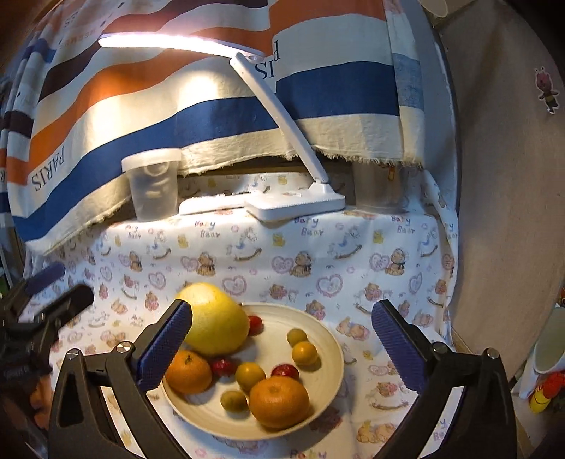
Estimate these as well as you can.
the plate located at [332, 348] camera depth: 8 in
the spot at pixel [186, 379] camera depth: 6 in
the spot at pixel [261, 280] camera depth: 11 in
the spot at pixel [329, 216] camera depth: 11 in
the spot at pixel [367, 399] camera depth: 7 in
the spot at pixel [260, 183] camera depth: 14 in
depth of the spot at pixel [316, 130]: 9 in
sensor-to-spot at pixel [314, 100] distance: 8 in
